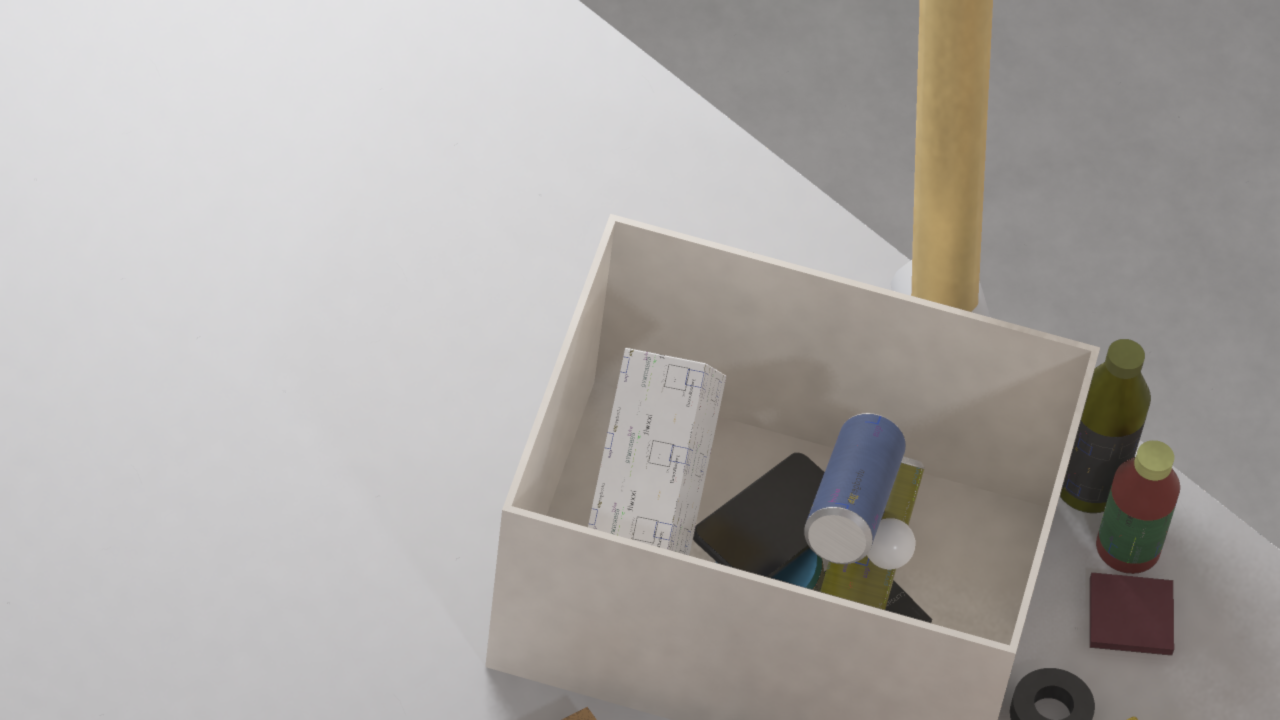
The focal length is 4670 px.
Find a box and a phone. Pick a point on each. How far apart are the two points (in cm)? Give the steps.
Box: at (657, 450), depth ≈ 358.3 cm
Phone: at (764, 520), depth ≈ 369.5 cm
Difference in the image plane ≈ 10.3 cm
Depth difference = 369.5 − 358.3 = 11.2 cm
Straight-line distance = √(difference in the image plane² + depth difference²) = √(10.3² + 11.2²) = 15.2 cm
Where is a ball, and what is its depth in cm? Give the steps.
Position in the image: (892, 544)
Edge pixels: (884, 568), (902, 522)
Size in pixels = √((902 − 884)² + (568 − 522)²) = 49 px
Real size ≈ 3.8 cm
Distance from the camera = focal length × real size ÷ size in pixels = 4670 × 3.8 ÷ 49 = 362.2 cm
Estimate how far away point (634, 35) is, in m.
4.956
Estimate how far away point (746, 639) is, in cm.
356.7
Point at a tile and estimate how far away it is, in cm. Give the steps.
Position in the image: (1131, 614)
Edge pixels: (1089, 609), (1173, 618)
Size in pixels = √((1173 − 1089)² + (618 − 609)²) = 84 px
Real size ≈ 6.9 cm
Distance from the camera = focal length × real size ÷ size in pixels = 4670 × 6.9 ÷ 84 = 383.6 cm
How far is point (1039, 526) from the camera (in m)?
3.820
